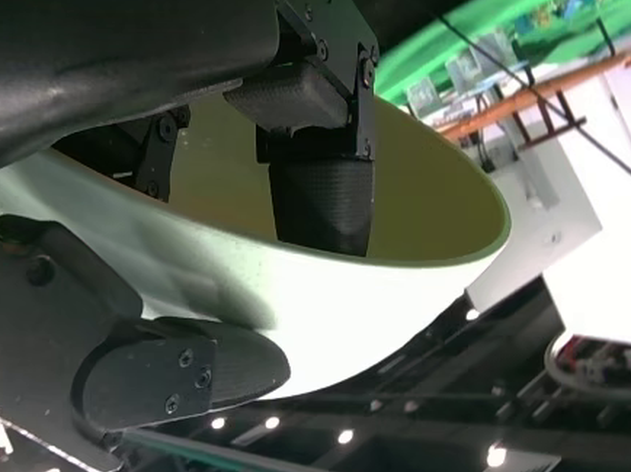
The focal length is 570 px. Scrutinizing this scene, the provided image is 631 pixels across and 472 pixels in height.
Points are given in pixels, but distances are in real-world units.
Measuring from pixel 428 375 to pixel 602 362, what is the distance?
1.643m

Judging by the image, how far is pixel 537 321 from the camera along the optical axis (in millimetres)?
5983

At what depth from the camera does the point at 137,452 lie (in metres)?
6.617

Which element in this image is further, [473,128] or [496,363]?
[496,363]

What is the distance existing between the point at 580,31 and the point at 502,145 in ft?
1.742

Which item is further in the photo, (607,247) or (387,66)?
(607,247)

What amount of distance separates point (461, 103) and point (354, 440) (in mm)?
4884

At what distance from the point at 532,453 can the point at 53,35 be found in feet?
15.681

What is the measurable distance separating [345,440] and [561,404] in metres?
1.952

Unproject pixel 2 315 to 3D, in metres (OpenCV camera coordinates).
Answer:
(-0.048, 0.012, 0.085)

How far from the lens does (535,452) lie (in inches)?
168.48

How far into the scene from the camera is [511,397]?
196.76 inches

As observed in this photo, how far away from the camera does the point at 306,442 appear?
5.882 m

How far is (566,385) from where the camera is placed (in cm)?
492.4

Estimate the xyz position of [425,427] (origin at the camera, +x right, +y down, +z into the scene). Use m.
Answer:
(0.961, 1.682, 5.095)

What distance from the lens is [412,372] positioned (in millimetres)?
6186

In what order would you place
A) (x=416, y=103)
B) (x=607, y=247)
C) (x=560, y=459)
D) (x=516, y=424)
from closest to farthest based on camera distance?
(x=416, y=103) → (x=607, y=247) → (x=560, y=459) → (x=516, y=424)

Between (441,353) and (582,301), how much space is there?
4096 millimetres

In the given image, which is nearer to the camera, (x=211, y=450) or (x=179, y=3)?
(x=179, y=3)

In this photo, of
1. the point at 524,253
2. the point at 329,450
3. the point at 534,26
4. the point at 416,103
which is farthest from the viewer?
the point at 329,450

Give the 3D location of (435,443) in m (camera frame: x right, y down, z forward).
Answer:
(0.976, 1.694, 4.737)

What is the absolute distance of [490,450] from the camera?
450.2cm

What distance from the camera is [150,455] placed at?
6.525 m
